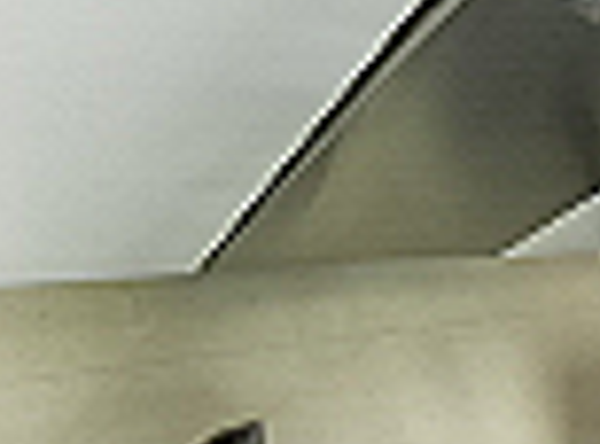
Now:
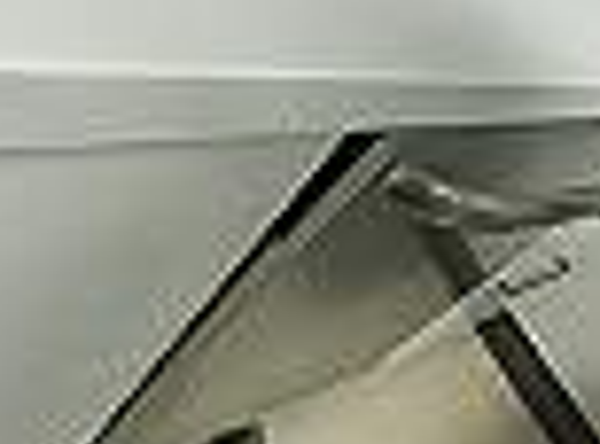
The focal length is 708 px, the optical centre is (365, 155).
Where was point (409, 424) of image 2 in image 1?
[528, 319]
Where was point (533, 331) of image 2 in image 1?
out of view
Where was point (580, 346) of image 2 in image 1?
out of view
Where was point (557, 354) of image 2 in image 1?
out of view
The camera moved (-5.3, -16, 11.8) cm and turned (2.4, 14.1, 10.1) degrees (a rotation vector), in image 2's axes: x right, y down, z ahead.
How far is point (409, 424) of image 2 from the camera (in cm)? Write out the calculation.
In image 1: (528, 319)
Lens distortion: small
Without the rotation = (528, 319) rotated by (-2.4, -14.1, -10.1) degrees = (381, 330)
Shift in y = 330 − 424 = -94 px
Pixels from centre = 330 − 155 = 175 px
Depth = (focal length × move down − pixels from centre × move ahead) / shift = (708 × (-16) − 175 × 11.8) / (-94) = (-11328 − 2065) / (-94) = -13393 / (-94) = 142.5 cm
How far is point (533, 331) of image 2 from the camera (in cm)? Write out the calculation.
In image 1: out of view, so can't triangulate
Depth by eye ≈ 158.8 cm
